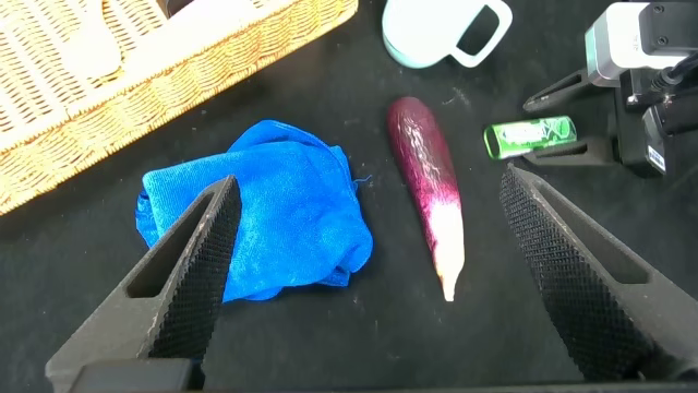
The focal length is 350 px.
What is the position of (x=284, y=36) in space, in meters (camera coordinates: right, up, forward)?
(-0.051, 0.139, 0.309)

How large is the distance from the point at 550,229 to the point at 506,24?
252 mm

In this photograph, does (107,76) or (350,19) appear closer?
(107,76)

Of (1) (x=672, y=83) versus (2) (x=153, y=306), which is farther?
(1) (x=672, y=83)

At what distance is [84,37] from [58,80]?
42 millimetres

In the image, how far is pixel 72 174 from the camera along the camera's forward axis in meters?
0.278

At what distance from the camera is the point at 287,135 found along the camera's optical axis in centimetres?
28.6

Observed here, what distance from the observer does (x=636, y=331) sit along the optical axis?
6.6cm

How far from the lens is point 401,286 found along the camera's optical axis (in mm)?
290

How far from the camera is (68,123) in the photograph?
0.770 ft

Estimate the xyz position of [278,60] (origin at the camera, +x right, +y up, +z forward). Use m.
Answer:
(-0.060, 0.126, 0.329)

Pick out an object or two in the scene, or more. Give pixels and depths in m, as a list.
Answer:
- blue cloth (262,223): 0.244 m

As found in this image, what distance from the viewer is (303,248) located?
0.243 metres

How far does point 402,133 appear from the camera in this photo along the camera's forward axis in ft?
0.967

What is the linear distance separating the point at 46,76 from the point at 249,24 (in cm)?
18.2

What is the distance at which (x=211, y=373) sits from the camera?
0.255 meters

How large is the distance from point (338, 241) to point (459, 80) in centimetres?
21.5

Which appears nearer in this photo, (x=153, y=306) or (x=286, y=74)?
(x=153, y=306)
